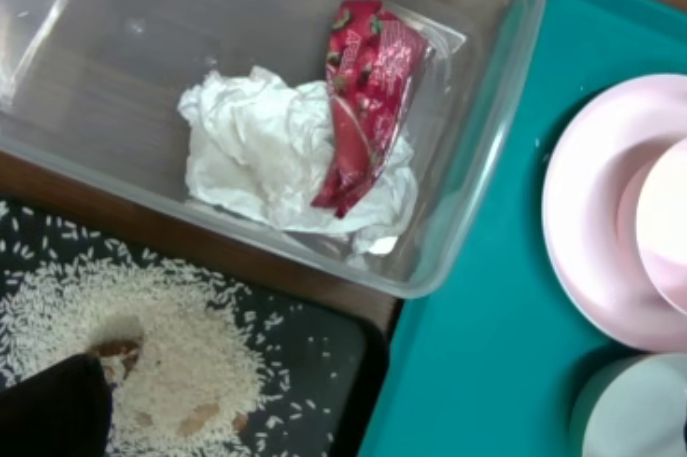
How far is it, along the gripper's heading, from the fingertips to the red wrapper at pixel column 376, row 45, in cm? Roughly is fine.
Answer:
29 cm
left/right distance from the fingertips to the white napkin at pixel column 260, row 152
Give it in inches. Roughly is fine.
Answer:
3 in to the left
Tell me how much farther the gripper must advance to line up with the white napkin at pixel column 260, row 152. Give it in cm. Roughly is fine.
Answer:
24 cm
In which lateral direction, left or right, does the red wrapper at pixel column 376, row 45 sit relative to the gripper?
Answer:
left
